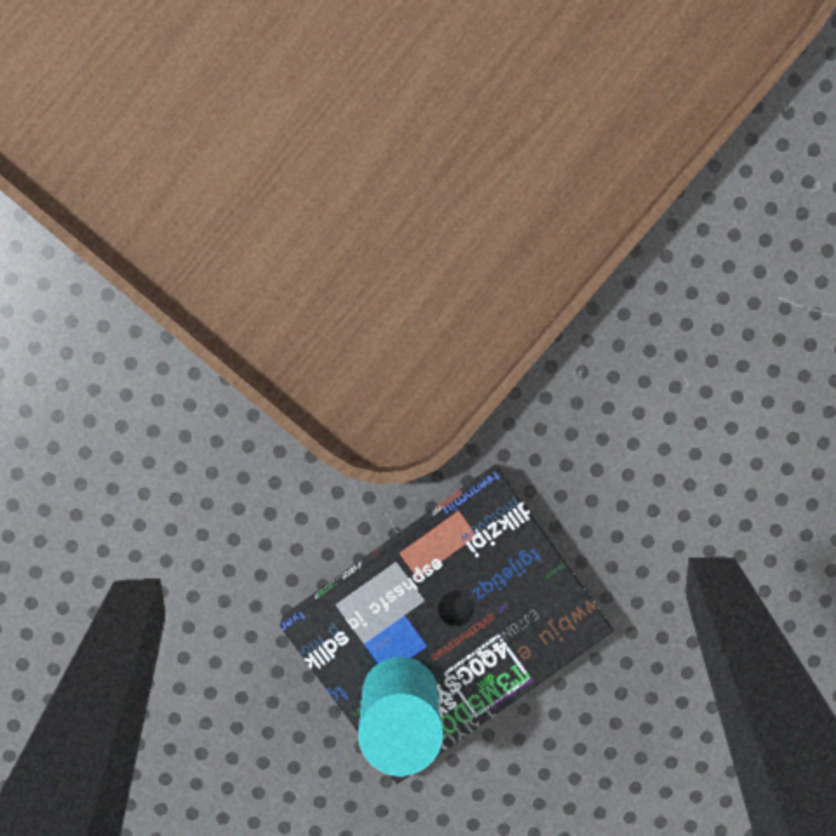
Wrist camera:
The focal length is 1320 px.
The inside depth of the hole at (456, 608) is 0.3 inches.
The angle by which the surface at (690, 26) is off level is 0°.
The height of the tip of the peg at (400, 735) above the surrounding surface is 1.5 inches.
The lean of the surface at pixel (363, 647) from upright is 90°.
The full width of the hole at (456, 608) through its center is 0.4 inches.
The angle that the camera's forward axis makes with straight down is 5°.
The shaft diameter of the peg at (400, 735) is 0.8 inches.
